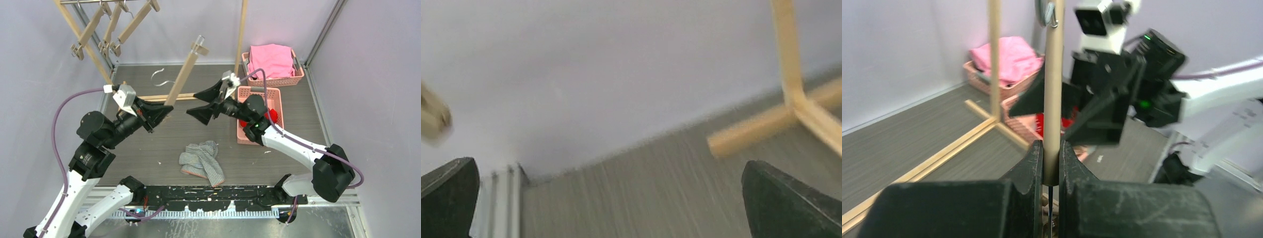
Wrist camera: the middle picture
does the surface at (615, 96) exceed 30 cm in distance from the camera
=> Yes.
